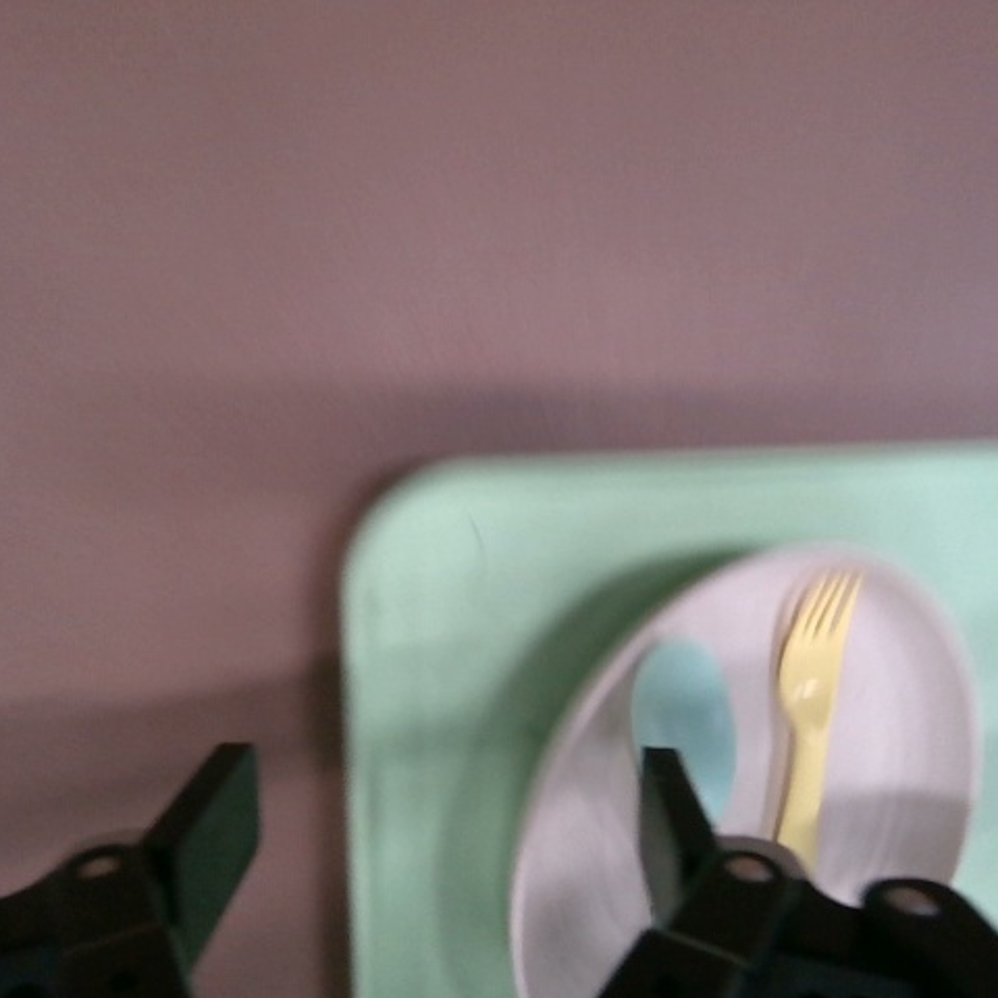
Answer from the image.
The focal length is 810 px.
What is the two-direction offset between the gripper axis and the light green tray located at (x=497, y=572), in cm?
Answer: To center the light green tray located at (x=497, y=572) on the tool axis, the gripper moves 1.0 centimetres right and 3.7 centimetres up.
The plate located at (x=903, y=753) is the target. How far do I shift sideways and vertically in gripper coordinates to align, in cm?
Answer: The alignment correction needed for the plate located at (x=903, y=753) in gripper coordinates is 16.4 centimetres right and 4.3 centimetres down.
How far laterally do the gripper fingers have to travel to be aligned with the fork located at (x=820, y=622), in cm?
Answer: Taken left-right from the claw, the fork located at (x=820, y=622) is located 12.0 centimetres right.
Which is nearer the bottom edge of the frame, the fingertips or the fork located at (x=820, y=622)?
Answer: The fingertips are nearer the bottom of the frame than the fork located at (x=820, y=622).
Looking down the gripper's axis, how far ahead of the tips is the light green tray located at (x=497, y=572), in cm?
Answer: Measured along the approach axis, the fingertips are short of the light green tray located at (x=497, y=572) by 7.2 centimetres.
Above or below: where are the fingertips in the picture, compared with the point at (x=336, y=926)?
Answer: In the picture, the fingertips are above the point at (x=336, y=926).
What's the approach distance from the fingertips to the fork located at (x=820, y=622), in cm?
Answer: Ignoring sideways offset, the fork located at (x=820, y=622) is ahead of the fingertips along the tool axis by 11.1 centimetres.
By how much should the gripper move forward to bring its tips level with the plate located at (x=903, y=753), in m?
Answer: The remaining forward travel before the fingers are even with the plate located at (x=903, y=753) is 0.137 metres.
